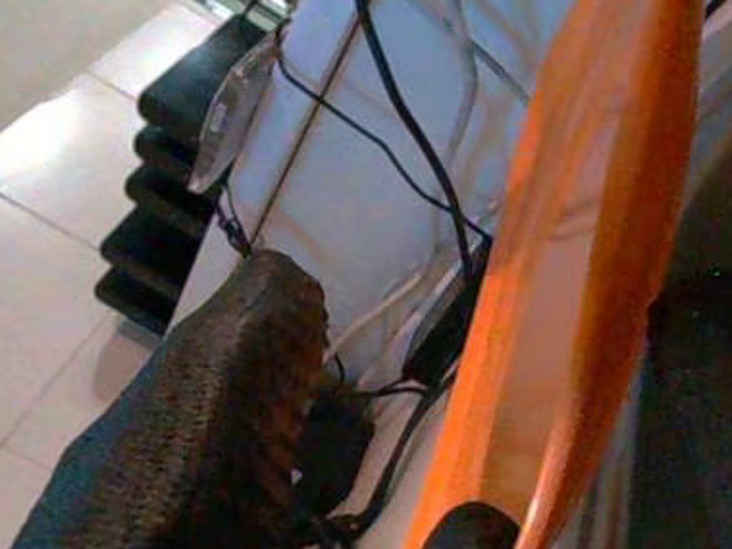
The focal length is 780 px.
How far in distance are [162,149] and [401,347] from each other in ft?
0.97

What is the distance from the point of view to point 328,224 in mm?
658

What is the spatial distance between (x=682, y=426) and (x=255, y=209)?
1.979 ft

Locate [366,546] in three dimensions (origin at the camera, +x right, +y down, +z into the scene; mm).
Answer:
(2, 206, 594)

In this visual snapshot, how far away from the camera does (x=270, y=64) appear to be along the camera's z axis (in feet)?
1.81

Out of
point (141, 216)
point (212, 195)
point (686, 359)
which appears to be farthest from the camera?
point (141, 216)

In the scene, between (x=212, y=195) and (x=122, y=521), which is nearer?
(x=122, y=521)

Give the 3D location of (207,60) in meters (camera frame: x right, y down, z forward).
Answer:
(-0.150, -0.204, 0.737)

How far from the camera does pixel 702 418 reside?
0.252 ft

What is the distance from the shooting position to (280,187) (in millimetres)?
655

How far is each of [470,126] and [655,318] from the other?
45.9cm

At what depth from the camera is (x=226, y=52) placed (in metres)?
0.75

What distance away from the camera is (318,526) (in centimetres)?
62.2

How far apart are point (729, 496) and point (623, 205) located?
0.106 ft

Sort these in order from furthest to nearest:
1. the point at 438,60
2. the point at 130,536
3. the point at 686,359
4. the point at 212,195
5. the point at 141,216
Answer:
the point at 141,216 → the point at 212,195 → the point at 438,60 → the point at 686,359 → the point at 130,536

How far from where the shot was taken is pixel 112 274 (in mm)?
935

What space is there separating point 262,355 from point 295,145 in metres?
0.54

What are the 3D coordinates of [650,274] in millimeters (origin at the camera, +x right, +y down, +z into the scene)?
(36, 0, 93)

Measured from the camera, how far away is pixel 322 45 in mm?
522

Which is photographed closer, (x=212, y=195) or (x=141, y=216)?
(x=212, y=195)

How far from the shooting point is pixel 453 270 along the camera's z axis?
2.068 ft

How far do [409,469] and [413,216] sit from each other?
0.19 meters

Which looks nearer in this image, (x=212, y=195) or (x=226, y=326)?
(x=226, y=326)
